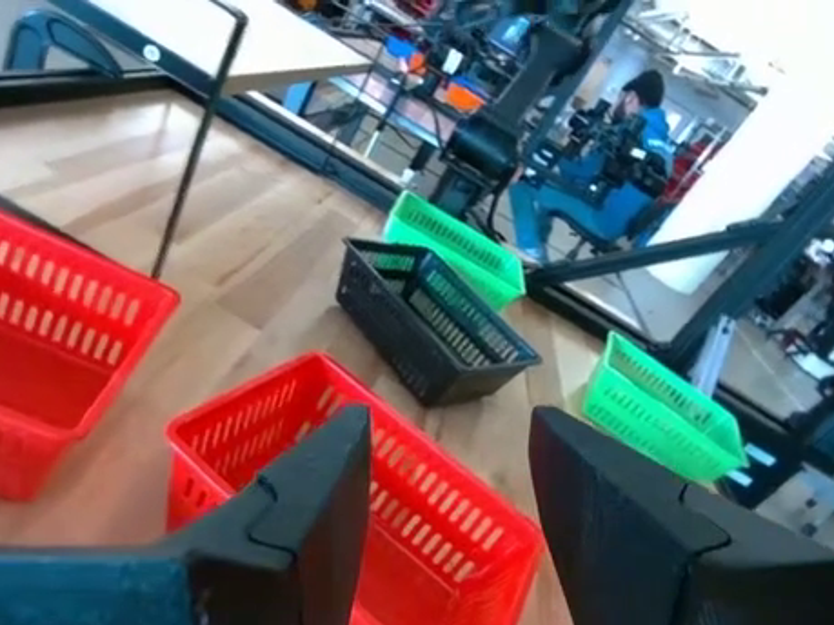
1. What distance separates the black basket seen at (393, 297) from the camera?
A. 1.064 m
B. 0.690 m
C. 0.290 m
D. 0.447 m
D
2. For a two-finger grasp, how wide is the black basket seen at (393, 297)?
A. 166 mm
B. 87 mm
A
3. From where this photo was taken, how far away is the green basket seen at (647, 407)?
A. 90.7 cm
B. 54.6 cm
B
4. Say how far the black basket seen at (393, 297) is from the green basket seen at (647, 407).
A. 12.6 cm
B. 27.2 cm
B
